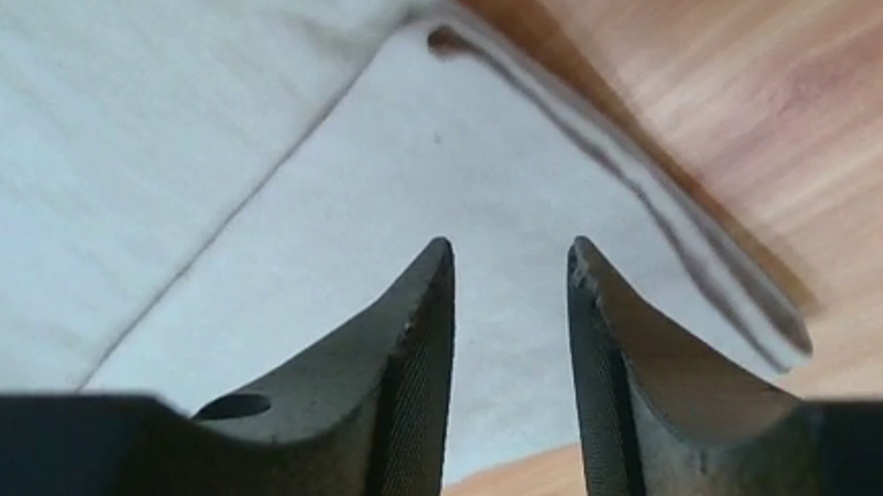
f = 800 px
the cloth seen at (173, 132) distance from fingertips: 13.4 centimeters.
